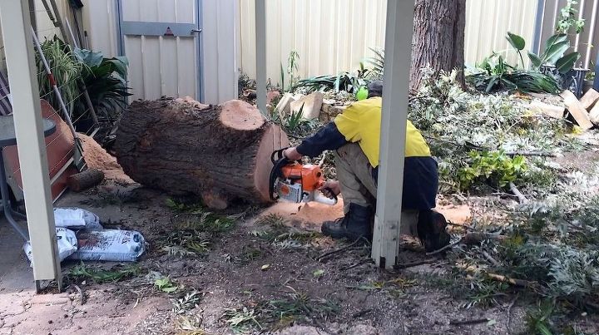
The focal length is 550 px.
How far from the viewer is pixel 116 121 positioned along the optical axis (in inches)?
254

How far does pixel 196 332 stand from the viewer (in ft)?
8.66

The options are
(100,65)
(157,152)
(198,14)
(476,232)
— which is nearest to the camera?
(476,232)

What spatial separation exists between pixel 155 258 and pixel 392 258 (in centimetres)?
148

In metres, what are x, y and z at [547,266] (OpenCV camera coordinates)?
(1.32, 0.53, 2.90)

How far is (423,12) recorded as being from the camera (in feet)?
22.2

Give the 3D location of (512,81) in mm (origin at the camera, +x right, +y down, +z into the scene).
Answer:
(2980, -1201, 7668)

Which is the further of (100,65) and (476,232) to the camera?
(100,65)

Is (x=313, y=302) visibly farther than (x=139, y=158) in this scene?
No

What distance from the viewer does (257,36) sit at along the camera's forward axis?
4.89 meters

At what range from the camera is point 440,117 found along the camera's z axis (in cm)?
610

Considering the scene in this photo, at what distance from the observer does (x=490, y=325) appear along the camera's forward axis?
2674mm

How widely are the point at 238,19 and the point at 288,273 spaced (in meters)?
6.40

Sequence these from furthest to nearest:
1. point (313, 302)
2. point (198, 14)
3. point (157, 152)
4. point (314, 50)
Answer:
point (314, 50) > point (198, 14) > point (157, 152) > point (313, 302)

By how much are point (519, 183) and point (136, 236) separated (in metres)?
3.25

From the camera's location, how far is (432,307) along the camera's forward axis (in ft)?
9.37

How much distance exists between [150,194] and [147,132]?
0.56 metres

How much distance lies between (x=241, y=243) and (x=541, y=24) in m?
7.23

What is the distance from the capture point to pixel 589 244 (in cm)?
316

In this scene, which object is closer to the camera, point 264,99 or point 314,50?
point 264,99

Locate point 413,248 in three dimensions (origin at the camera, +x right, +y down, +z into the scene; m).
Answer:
(0.75, 0.54, 3.60)

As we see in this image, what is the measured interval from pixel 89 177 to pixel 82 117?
165cm

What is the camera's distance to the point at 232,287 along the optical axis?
311 centimetres
